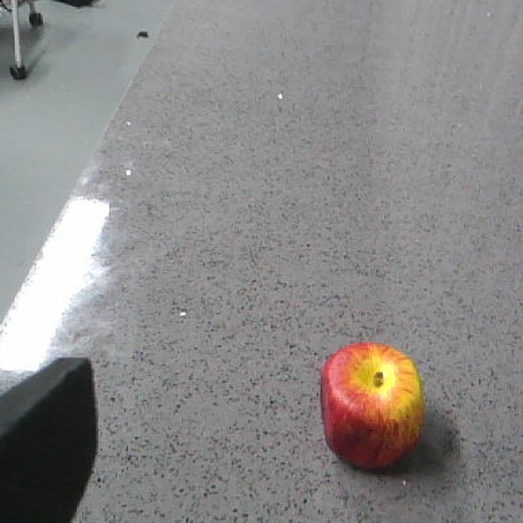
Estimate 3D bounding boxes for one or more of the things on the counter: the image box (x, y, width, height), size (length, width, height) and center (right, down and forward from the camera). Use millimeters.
red apple: [321, 342, 104, 127], [60, 59, 66], [66, 98, 426] mm

